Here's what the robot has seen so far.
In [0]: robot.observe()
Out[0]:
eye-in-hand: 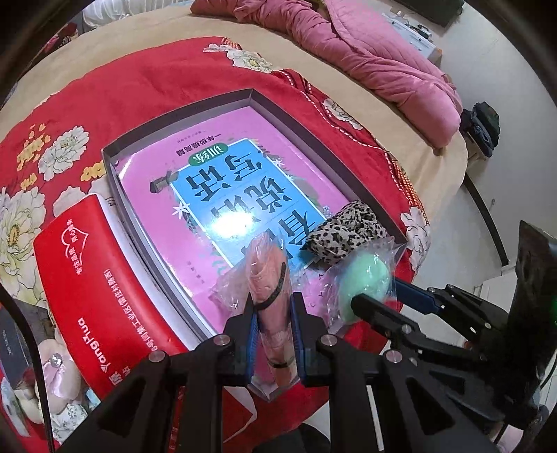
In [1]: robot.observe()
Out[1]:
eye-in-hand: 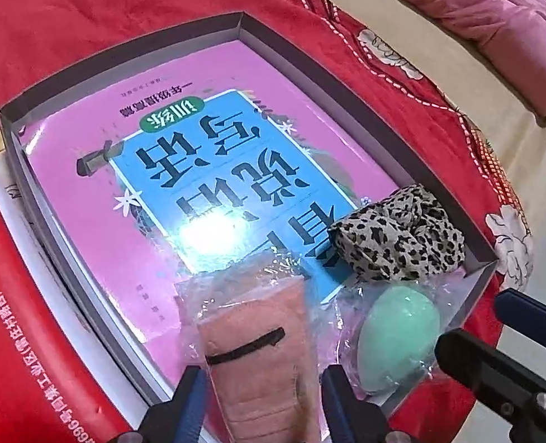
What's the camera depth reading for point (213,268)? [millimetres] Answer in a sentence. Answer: Point (213,268) sits 191mm from the camera.
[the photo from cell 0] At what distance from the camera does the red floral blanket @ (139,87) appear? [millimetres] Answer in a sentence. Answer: Along the camera's viewing axis, the red floral blanket @ (139,87) is 244mm out.
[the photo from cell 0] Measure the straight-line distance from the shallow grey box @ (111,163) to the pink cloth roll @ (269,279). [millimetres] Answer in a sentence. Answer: The distance separating the shallow grey box @ (111,163) and the pink cloth roll @ (269,279) is roughly 226mm.
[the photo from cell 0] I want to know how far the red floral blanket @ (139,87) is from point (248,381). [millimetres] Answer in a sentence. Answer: The red floral blanket @ (139,87) and point (248,381) sit about 442mm from each other.
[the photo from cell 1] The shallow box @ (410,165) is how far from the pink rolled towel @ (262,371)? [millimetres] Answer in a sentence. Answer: The actual distance between the pink rolled towel @ (262,371) and the shallow box @ (410,165) is close to 188mm.
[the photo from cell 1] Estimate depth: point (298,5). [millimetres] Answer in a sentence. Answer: Point (298,5) has a depth from the camera of 349mm.
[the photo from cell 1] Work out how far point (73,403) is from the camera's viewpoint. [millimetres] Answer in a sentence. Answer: The distance from the camera to point (73,403) comes out to 79mm.
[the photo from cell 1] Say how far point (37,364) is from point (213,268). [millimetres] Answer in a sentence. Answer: The distance separating point (37,364) and point (213,268) is roughly 118mm.
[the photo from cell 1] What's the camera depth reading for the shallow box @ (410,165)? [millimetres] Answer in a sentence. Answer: The distance between the lens and the shallow box @ (410,165) is 240mm.
